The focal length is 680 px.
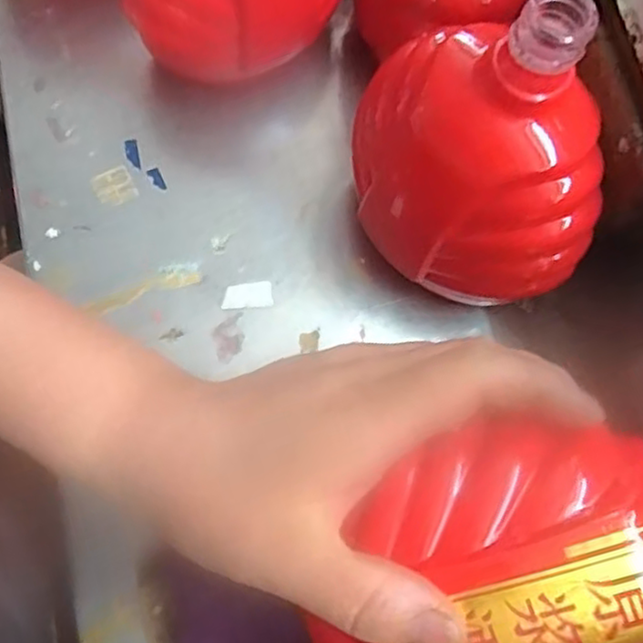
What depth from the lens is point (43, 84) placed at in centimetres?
41.1

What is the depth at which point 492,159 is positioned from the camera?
287mm

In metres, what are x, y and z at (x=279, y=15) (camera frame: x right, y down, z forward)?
(-0.024, -0.167, 0.375)

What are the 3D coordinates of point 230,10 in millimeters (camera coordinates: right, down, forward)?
(-50, -167, 366)

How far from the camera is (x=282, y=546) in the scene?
20.3 cm

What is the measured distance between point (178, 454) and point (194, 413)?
0.59 inches

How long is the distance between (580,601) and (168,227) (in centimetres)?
28.5

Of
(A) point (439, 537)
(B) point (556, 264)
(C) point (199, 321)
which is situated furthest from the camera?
(C) point (199, 321)

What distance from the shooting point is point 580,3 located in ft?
0.81

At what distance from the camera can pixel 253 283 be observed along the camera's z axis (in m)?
0.39

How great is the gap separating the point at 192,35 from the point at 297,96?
0.254 feet

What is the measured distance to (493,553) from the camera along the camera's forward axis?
211mm

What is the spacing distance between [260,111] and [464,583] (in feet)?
1.02

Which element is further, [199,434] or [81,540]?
[81,540]

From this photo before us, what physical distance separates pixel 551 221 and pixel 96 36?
307mm

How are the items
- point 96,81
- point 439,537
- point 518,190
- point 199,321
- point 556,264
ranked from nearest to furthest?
point 439,537 < point 518,190 < point 556,264 < point 199,321 < point 96,81

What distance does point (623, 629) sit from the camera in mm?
200

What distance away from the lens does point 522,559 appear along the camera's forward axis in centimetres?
20.8

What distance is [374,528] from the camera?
22.1 cm

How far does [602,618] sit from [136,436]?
0.15 metres

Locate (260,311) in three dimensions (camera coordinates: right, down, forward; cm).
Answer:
(-3.5, -0.5, 38.1)

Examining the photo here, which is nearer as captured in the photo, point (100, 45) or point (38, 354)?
point (38, 354)

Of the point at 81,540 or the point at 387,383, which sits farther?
the point at 81,540
